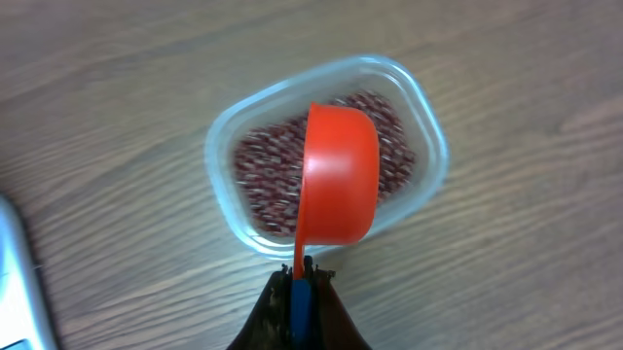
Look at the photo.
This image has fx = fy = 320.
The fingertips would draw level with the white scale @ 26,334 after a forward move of 0.096 m.
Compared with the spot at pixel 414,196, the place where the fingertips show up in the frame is lower.
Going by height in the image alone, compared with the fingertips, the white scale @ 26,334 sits lower.
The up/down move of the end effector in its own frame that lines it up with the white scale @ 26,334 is 0.144 m down.
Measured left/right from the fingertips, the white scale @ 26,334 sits 0.220 m to the left.
